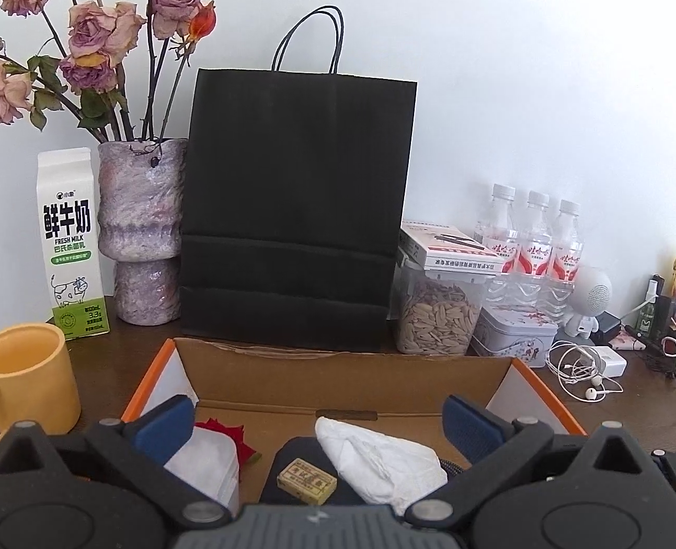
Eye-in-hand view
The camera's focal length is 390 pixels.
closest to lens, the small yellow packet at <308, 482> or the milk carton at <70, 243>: the small yellow packet
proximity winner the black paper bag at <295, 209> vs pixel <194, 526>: pixel <194, 526>
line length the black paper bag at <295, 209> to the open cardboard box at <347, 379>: 200 millimeters
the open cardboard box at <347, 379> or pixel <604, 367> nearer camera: the open cardboard box at <347, 379>
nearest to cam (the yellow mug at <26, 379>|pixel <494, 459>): pixel <494, 459>
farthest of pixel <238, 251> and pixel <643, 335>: pixel <643, 335>
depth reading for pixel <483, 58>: 479 millimeters
